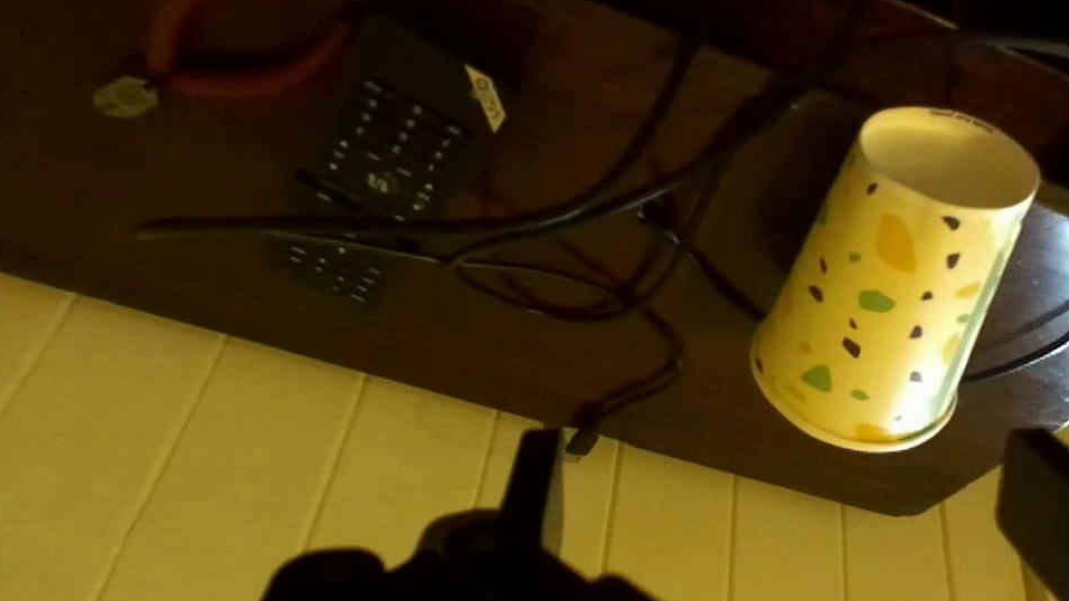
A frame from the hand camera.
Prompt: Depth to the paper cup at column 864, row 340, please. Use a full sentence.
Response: In camera coordinates, the paper cup at column 864, row 340 has a depth of 29.1 cm.

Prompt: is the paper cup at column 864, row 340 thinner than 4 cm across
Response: no

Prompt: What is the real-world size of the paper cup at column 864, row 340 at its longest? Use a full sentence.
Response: The longest side of the paper cup at column 864, row 340 is approximately 12.9 cm.

